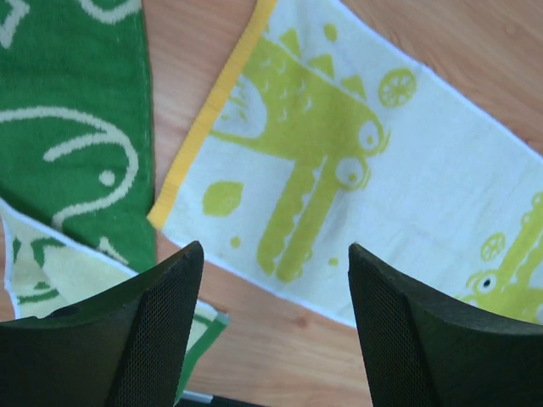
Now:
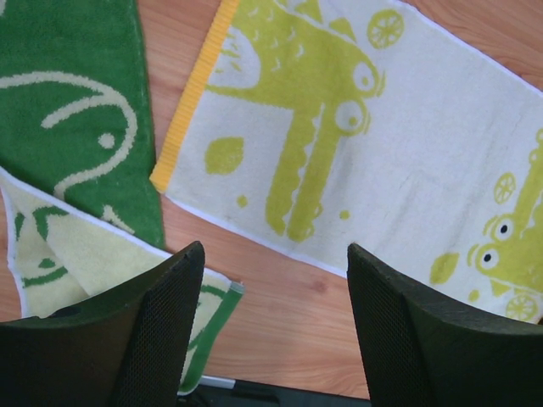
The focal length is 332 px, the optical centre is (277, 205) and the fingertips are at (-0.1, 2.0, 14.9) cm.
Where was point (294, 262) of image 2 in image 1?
[280, 300]
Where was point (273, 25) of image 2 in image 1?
[284, 77]
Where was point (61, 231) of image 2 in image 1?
[57, 260]
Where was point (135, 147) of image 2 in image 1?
[134, 186]
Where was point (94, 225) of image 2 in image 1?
[90, 256]
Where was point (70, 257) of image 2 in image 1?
[65, 283]
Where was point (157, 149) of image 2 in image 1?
[156, 187]
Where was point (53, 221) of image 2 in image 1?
[50, 252]
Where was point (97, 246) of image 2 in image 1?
[91, 275]
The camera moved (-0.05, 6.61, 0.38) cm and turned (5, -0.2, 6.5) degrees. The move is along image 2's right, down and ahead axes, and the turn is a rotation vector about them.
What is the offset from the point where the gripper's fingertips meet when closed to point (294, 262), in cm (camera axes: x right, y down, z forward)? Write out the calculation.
In image 1: (280, 300)
Lens distortion: small
With the camera's turn undone = (280, 300) rotated by (-5, 0.2, -6.5) degrees = (294, 331)
Disparity in y = 331 − 262 = 69 px
Pixels from centre = 331 − 205 = 126 px
Depth = (focal length × move down − pixels from centre × move ahead) / disparity = (332 × 6.61 − 126 × 0.38) / 69 = (2194.52 − 47.88) / 69 = 2146.64 / 69 = 31.1 cm
Right of the camera = (x − centre x) × depth / focal length = (294 − 277) × 31.1 / 332 = 1.6 cm
Down from the camera = (y − centre y) × depth / focal length = (262 − 205) × 31.1 / 332 = 5.3 cm
From the fingertips = (right, down, depth) − fingertips = (1.6, 5.3, 31.1) − (-0.1, 2.0, 14.9) = (1.7, 3.3, 16.2) cm
Would closing now pinch that exact spot? no
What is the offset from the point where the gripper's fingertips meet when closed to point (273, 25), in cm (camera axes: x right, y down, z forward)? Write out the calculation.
In image 1: (284, 77)
Lens distortion: small
With the camera's turn undone = (284, 77) rotated by (-5, 0.2, -6.5) degrees = (272, 109)
Disparity in y = 109 − 25 = 84 px
Pixels from centre = 109 − 205 = -96 px
Depth = (focal length × move down − pixels from centre × move ahead) / disparity = (332 × 6.61 − (-96) × 0.38) / 84 = (2194.52 − (-36.48)) / 84 = 2231 / 84 = 26.6 cm
Right of the camera = (x − centre x) × depth / focal length = (273 − 277) × 26.6 / 332 = -0.3 cm
Down from the camera = (y − centre y) × depth / focal length = (25 − 205) × 26.6 / 332 = -14.4 cm
From the fingertips = (right, down, depth) − fingertips = (-0.3, -14.4, 26.6) − (-0.1, 2.0, 14.9) = (-0.2, -16.4, 11.7) cm
Would closing now pinch that exact spot? no
